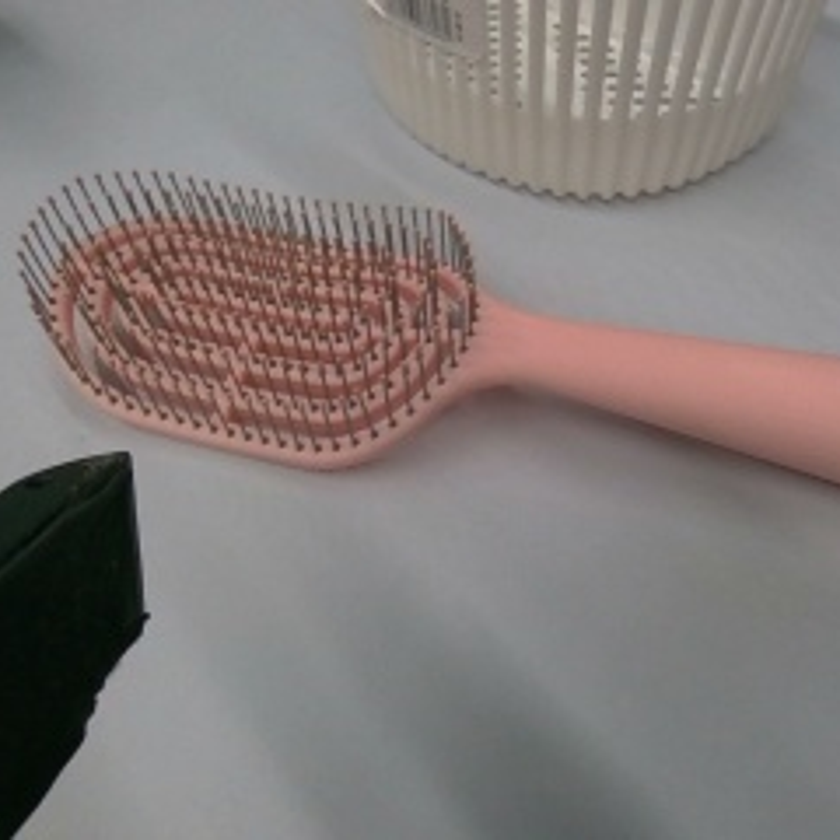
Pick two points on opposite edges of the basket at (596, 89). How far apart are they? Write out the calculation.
True size: about 12.4 cm
Edges: (386, 99), (785, 99)
Apparent size = 785 - 386 = 399 px
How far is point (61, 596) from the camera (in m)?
0.07
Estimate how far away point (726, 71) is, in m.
0.20
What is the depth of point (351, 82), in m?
0.29
